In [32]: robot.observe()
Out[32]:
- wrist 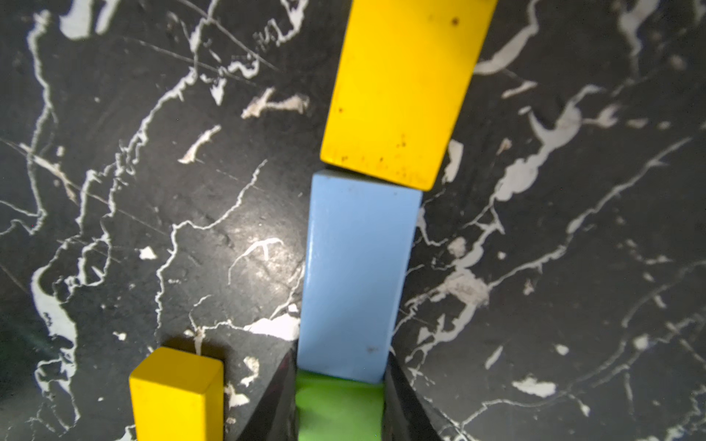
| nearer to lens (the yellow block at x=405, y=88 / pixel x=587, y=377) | The yellow block at x=405, y=88. |
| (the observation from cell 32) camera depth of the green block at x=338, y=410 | 3 inches. |
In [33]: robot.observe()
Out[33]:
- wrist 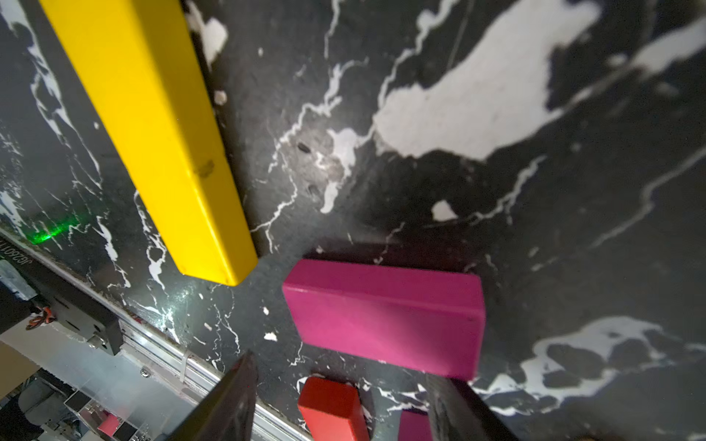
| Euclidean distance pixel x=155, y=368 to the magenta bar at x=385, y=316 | 10 inches. |
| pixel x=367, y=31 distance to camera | 2 inches. |
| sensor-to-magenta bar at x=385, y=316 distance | 3 inches. |
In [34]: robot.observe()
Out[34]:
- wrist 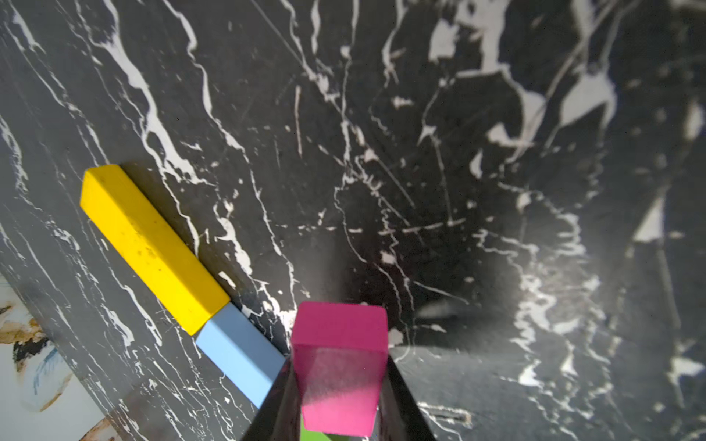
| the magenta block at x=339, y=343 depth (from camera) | 3 inches. |
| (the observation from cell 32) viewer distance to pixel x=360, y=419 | 3 inches. |
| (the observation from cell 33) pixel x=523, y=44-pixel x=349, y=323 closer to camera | Pixel x=523, y=44. |
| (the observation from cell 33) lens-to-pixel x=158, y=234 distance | 5 inches. |
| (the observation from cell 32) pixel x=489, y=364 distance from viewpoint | 3 inches. |
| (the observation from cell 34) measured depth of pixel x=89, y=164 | 5 inches. |
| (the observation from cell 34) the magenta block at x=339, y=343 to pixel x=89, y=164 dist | 7 inches. |
